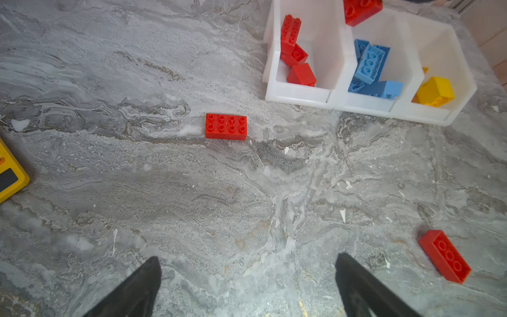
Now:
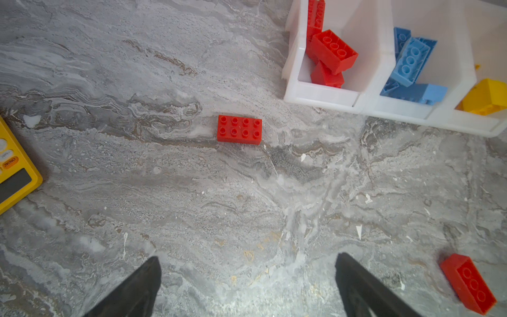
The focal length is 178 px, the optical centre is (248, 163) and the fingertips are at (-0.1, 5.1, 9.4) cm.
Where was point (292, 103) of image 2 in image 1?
[273, 102]
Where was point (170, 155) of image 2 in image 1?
[160, 152]
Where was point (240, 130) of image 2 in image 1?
[227, 126]
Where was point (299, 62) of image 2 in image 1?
[276, 63]
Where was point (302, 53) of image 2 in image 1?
[278, 56]
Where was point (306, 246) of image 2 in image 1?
[295, 231]
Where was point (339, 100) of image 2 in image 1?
[314, 97]
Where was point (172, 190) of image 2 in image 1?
[163, 185]
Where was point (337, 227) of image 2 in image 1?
[322, 212]
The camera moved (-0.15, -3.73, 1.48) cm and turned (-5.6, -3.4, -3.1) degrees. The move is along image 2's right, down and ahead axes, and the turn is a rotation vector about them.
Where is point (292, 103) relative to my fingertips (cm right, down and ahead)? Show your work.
Same point in image 1: (273, 102)
Lens distortion: small
Corrected for the turn = (273, 102) rotated by (5.6, 3.4, 3.1) degrees = (289, 83)
Disparity in y = 83 - 103 = -20 px
Pixels from centre = 83 - 163 = -80 px
Depth = (focal length × move down - pixels from centre × move ahead) / disparity = (178 × (-3.73) - (-80) × 1.48) / (-20) = (-663.94 - (-118.4)) / (-20) = -545.54 / (-20) = 27.3 cm
Right of the camera ≈ 6.8 cm
Down from the camera ≈ -8.6 cm
From the fingertips = (right, down, depth) - fingertips = (6.8, -8.6, 27.3) - (-0.1, 5.1, 9.4) = (6.9, -13.7, 17.9) cm
Between the fingers? no
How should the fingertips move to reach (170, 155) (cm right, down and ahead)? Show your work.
Same point in image 1: (160, 152)
Lens distortion: small
Corrected for the turn = (160, 152) rotated by (5.6, 3.4, 3.1) degrees = (173, 130)
Disparity in y = 130 - 155 = -25 px
Pixels from centre = 130 - 163 = -33 px
Depth = (focal length × move down - pixels from centre × move ahead) / disparity = (178 × (-3.73) - (-33) × 1.48) / (-25) = (-663.94 - (-48.84)) / (-25) = -615.1 / (-25) = 24.6 cm
Right of the camera = (x - centre x) × depth / focal length = (170 - 248) × 24.6 / 178 = -10.8 cm
Down from the camera = (y - centre y) × depth / focal length = (155 - 163) × 24.6 / 178 = -1.1 cm
From the fingertips = (right, down, depth) - fingertips = (-10.8, -1.1, 24.6) - (-0.1, 5.1, 9.4) = (-10.7, -6.2, 15.2) cm
Between the fingers? no
